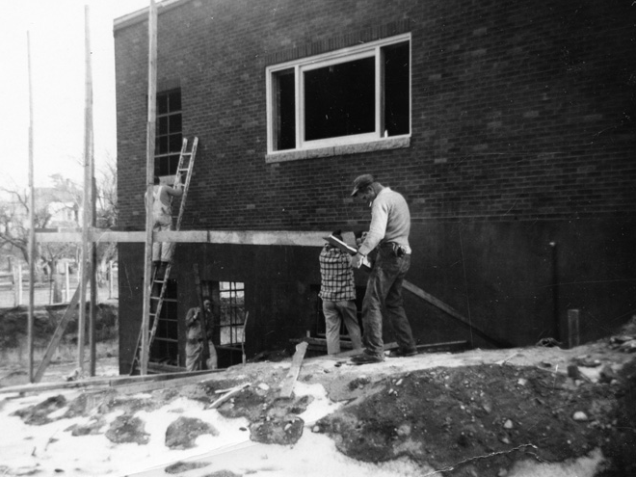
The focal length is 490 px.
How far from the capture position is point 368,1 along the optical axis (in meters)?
7.18

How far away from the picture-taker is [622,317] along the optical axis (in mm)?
5550

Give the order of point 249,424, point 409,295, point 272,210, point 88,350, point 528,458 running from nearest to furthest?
1. point 528,458
2. point 249,424
3. point 409,295
4. point 272,210
5. point 88,350

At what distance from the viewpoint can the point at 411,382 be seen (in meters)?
4.56

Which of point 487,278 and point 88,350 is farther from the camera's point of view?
point 88,350

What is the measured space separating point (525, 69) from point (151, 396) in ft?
19.6

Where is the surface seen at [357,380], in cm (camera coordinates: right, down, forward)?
(39, 143, 493)

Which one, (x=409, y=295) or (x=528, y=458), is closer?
(x=528, y=458)

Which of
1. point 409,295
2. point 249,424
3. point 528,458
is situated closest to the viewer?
point 528,458

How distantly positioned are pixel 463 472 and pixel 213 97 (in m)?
7.49

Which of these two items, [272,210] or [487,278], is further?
[272,210]

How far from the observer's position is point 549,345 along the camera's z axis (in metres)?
5.72

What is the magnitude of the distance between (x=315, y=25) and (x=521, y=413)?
6266 millimetres

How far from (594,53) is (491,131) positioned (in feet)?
4.42

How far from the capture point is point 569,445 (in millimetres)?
3738

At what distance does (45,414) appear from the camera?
560 centimetres

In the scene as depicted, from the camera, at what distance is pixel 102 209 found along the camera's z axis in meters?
31.4

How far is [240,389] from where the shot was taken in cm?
519

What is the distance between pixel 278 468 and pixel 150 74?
6123 millimetres

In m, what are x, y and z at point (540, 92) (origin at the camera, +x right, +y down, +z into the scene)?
(2.68, -1.77, 5.99)

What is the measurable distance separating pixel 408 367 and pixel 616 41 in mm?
4291

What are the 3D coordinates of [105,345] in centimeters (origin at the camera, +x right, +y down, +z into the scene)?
(-817, 411, 1842)

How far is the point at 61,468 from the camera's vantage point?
4.47m
